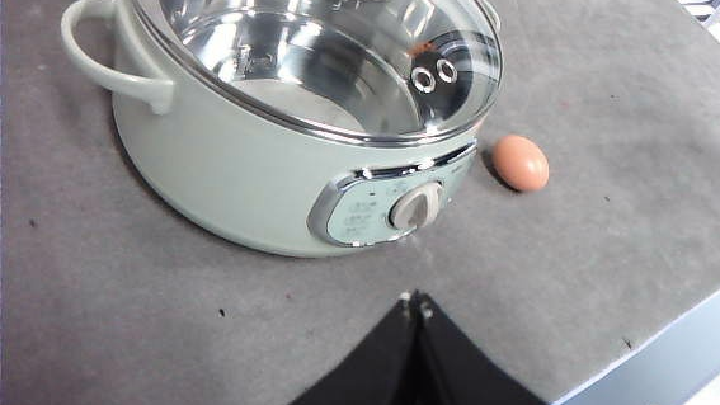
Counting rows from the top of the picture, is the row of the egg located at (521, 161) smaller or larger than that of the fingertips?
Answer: smaller
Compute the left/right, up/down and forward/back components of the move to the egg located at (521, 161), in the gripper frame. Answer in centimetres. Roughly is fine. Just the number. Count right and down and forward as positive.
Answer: 10, 8, 38
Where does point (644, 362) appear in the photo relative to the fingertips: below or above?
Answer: below
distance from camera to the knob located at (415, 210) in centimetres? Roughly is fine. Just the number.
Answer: 36
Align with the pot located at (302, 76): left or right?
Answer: left
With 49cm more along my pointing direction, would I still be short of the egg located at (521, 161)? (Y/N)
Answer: N
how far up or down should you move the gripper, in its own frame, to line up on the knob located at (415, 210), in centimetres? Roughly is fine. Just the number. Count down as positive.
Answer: 6
